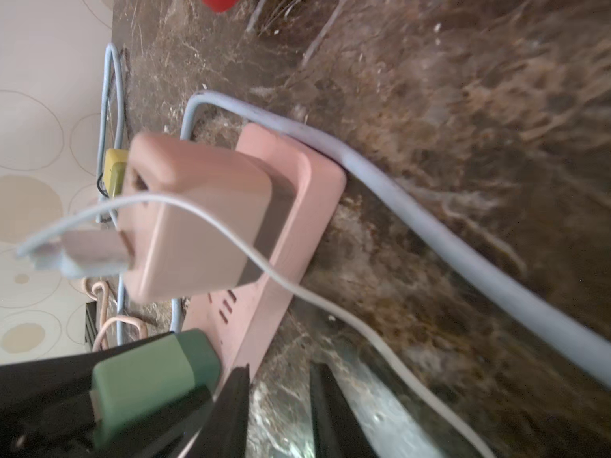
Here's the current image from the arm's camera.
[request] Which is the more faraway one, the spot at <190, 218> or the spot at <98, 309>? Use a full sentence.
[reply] Of the spot at <190, 218> and the spot at <98, 309>, the camera is farther from the spot at <98, 309>.
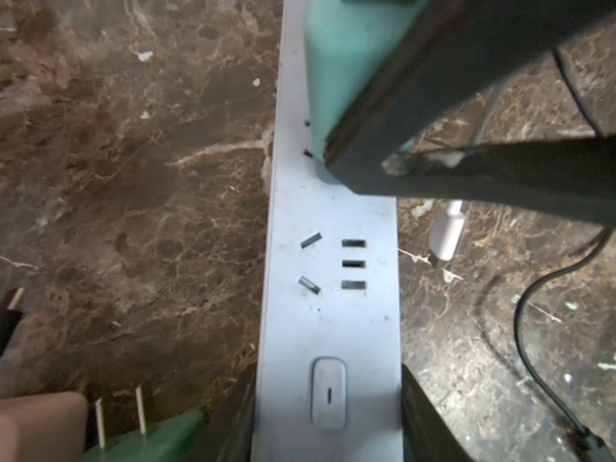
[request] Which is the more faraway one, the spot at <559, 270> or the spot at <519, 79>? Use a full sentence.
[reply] Of the spot at <559, 270> and the spot at <519, 79>, the camera is farther from the spot at <519, 79>.
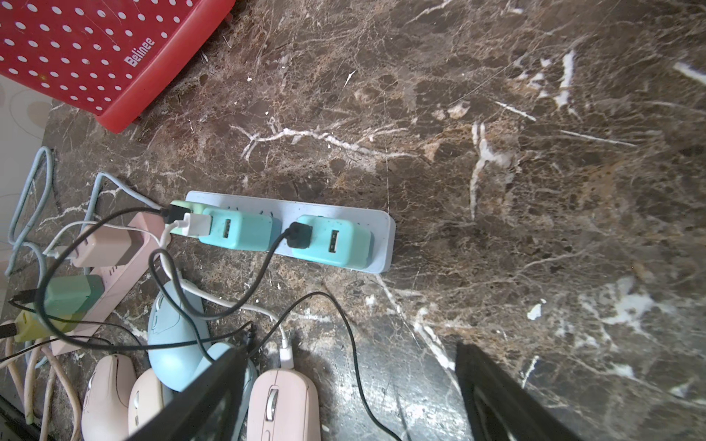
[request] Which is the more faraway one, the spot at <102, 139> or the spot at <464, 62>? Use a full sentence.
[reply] Of the spot at <102, 139> and the spot at <464, 62>, the camera is farther from the spot at <102, 139>.
